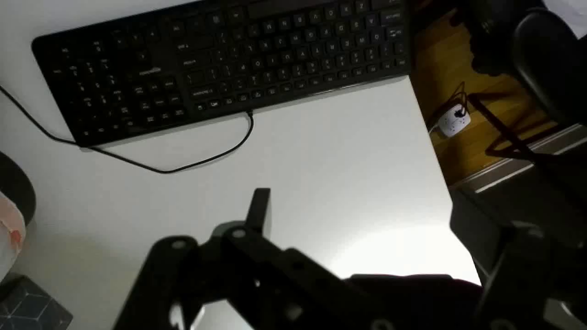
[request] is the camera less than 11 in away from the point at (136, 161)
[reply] No.
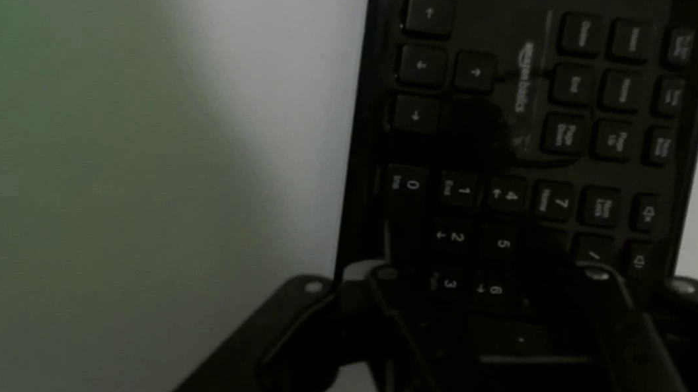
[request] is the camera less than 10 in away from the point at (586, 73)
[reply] Yes.
